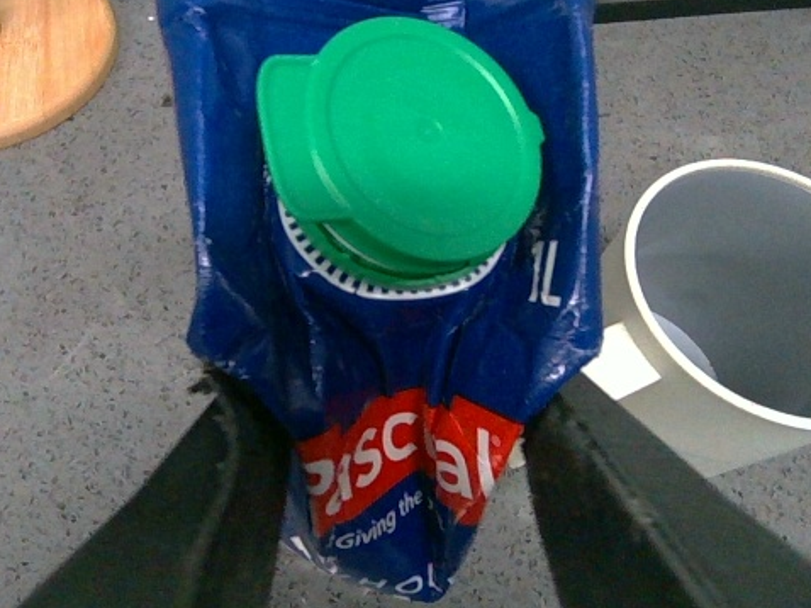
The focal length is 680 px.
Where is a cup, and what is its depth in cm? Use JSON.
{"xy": [740, 352], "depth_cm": 24.9}
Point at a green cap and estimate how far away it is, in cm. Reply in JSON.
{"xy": [401, 140], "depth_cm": 7.2}
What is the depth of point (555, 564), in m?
0.085
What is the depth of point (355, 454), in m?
0.087
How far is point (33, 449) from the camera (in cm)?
24.3
